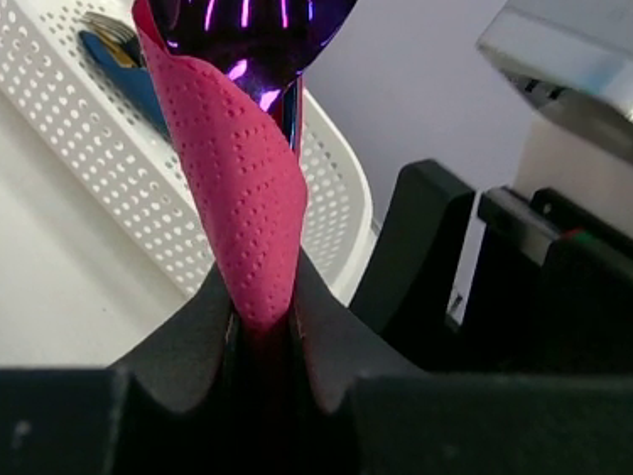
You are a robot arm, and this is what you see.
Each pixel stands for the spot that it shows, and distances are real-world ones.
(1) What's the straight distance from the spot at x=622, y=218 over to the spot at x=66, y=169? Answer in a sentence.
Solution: The 3D distance between the spot at x=622, y=218 and the spot at x=66, y=169 comes to 39.7 cm.
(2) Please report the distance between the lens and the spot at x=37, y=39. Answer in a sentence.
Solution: The spot at x=37, y=39 appears at a camera distance of 39.4 cm.
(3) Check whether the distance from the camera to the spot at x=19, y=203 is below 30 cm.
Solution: No
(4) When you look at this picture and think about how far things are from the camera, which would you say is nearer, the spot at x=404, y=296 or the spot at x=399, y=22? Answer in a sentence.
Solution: Measured from the camera, the closer of the spot at x=404, y=296 and the spot at x=399, y=22 is the spot at x=404, y=296.
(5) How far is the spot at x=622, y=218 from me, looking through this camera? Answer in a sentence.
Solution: By my estimate, the spot at x=622, y=218 is 15.7 cm from the camera.
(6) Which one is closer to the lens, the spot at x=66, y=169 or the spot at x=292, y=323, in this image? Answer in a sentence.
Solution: Checking the spot at x=66, y=169 against the spot at x=292, y=323, the one with less depth is the spot at x=292, y=323.
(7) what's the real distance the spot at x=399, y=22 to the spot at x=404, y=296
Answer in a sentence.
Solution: The estimated distance from the spot at x=404, y=296 to the spot at x=399, y=22 is 67.0 cm.
